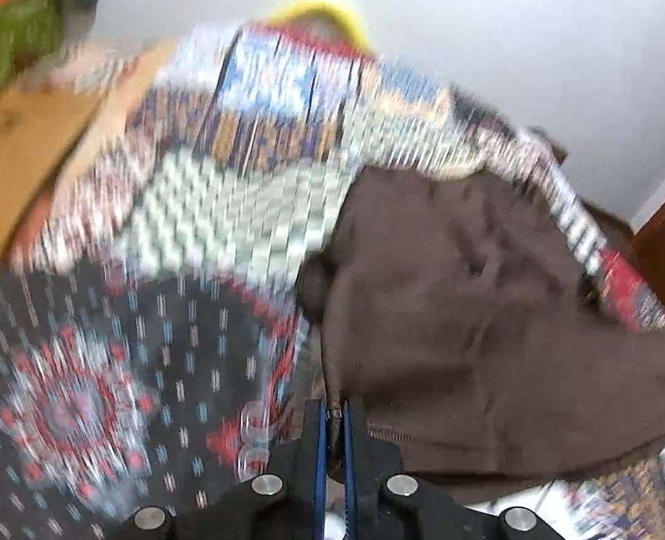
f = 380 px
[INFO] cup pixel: Not visible
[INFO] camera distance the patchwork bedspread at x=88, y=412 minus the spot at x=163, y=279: -83 mm
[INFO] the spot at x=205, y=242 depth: 320 mm
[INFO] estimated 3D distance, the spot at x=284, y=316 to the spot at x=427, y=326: 93 mm
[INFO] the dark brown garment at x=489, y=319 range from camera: 258 mm
